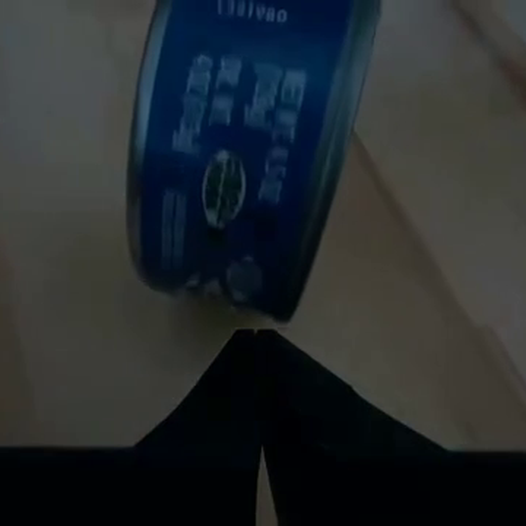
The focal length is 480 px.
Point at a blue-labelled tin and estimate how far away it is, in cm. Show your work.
Position in the image: (254, 67)
Opposite edges: (135, 112), (342, 163)
Span in the image = √((342 - 135)² + (163 - 112)²) = 213 px
Physical span ≈ 3.4 cm
Distance from the camera = focal length × physical span / span in the image = 480 × 3.4 / 213 = 7.7 cm
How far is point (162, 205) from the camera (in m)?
0.082
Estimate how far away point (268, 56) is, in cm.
7.1
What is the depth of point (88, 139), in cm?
16.1
